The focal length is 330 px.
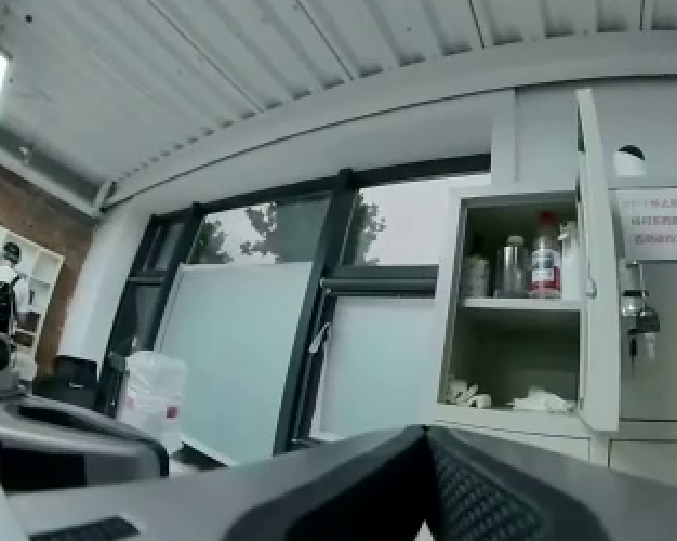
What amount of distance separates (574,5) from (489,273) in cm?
128.8

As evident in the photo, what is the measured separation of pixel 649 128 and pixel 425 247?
3.726 feet

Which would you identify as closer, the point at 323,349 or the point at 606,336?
the point at 606,336

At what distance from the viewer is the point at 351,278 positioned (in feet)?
5.452

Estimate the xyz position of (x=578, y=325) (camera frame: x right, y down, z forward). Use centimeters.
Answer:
(52.9, 12.9, 59.5)

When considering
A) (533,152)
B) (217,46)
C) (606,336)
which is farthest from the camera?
(217,46)

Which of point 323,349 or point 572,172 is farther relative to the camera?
point 323,349

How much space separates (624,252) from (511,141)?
2.843ft

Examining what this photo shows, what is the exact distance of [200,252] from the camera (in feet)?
9.448

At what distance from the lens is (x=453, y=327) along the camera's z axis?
591mm

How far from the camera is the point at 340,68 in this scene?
64.83 inches

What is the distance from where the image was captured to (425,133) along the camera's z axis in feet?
5.106

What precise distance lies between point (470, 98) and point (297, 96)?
1.094 meters

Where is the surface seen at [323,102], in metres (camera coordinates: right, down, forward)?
(-0.119, -0.960, 1.804)

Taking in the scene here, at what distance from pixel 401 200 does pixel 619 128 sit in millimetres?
1149

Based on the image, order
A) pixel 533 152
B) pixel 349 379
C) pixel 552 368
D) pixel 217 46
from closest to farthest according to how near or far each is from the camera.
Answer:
pixel 552 368, pixel 533 152, pixel 349 379, pixel 217 46

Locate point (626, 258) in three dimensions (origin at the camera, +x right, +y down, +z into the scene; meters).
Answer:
(0.481, -0.021, 0.415)

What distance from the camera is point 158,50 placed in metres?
1.788

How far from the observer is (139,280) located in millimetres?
3241

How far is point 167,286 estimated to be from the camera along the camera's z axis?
288.3 centimetres

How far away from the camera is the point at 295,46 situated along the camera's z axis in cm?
158.7

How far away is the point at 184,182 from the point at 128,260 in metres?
1.294
